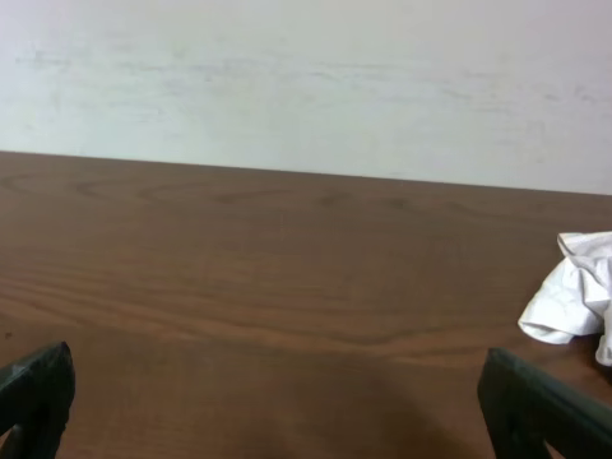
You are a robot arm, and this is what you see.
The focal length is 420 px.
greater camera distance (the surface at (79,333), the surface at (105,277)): surface at (105,277)
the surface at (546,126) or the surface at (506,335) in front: surface at (506,335)
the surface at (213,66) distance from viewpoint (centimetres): 54.8
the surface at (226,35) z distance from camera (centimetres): 52.8
